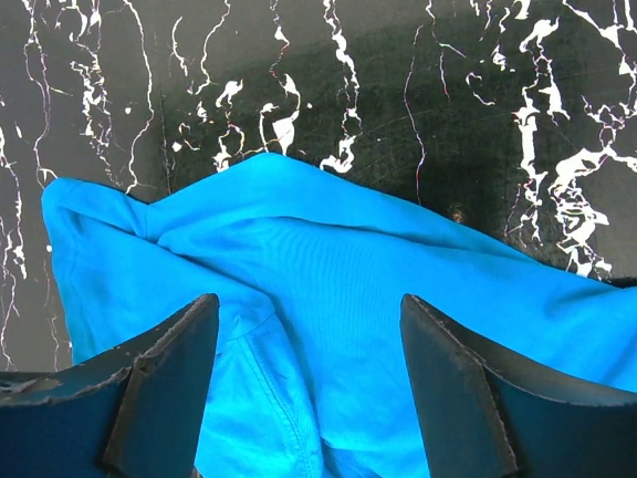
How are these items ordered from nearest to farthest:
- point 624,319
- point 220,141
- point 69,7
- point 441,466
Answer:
point 441,466, point 624,319, point 220,141, point 69,7

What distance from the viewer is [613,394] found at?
0.068 meters

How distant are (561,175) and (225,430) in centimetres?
25.2

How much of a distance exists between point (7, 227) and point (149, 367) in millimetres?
337

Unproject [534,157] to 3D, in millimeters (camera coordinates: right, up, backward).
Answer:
(122, 46, -246)

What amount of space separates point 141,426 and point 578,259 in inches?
9.52

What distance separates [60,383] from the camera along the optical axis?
76mm

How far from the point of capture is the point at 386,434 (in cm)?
24.3

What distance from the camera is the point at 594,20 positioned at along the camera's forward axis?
0.237 metres

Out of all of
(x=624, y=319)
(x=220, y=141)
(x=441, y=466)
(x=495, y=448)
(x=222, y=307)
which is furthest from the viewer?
(x=220, y=141)

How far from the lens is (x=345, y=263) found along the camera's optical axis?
262mm

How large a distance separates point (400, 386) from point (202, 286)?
14.1 centimetres

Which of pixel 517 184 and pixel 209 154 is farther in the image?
pixel 209 154

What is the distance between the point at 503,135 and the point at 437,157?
0.038 metres

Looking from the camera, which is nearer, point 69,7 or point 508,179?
point 508,179

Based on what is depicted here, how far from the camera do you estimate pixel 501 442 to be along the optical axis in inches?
2.82

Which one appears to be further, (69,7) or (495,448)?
(69,7)

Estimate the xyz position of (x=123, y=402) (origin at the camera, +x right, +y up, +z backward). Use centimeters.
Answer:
(-3.5, -2.9, -7.5)

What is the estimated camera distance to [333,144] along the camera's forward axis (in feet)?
0.901

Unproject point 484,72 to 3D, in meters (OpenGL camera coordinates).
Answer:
(0.096, 0.096, -0.251)

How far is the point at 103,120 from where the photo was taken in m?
0.317

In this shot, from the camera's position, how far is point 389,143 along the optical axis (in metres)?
0.266

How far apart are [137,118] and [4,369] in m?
0.237
